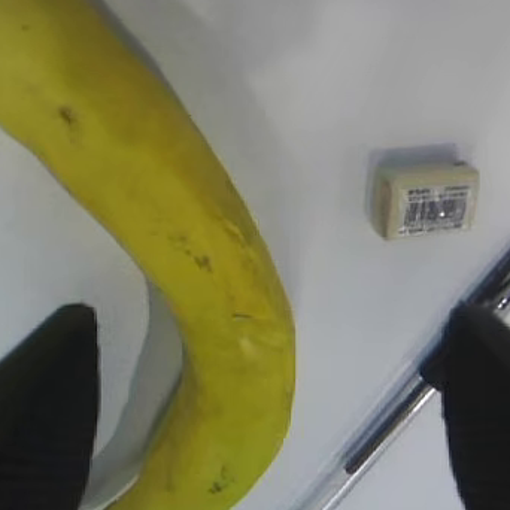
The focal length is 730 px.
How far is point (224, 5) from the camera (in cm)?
19.4
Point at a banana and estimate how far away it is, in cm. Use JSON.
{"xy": [45, 64], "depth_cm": 15.2}
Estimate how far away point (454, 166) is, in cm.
23.2
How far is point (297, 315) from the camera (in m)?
0.242
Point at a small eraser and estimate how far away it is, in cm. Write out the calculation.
Location: (416, 199)
Edge pixels: (374, 203), (476, 198)
Apparent size = √((476 - 374)² + (203 - 198)²) = 102 px
Physical size ≈ 3.3 cm
Depth = focal length × physical size / apparent size = 730 × 3.3 / 102 = 23.6 cm
